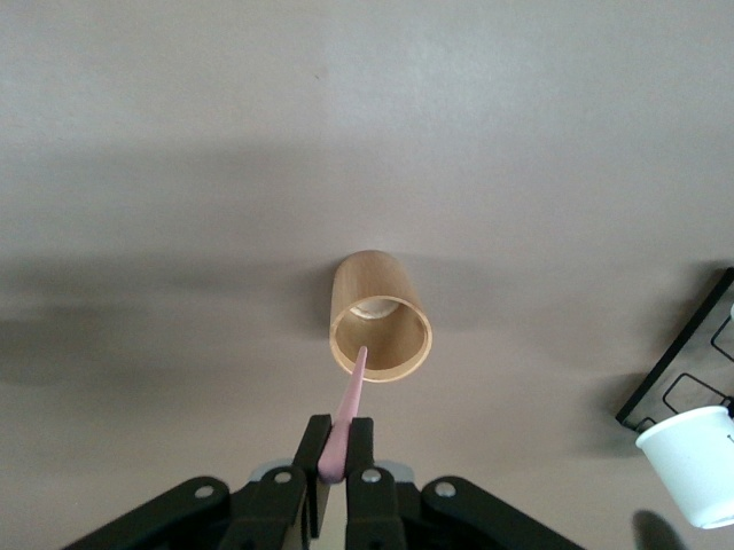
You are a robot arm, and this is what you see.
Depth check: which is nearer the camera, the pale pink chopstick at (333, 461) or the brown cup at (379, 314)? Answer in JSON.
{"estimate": "pale pink chopstick"}
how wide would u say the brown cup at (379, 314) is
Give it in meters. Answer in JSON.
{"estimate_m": 0.076}
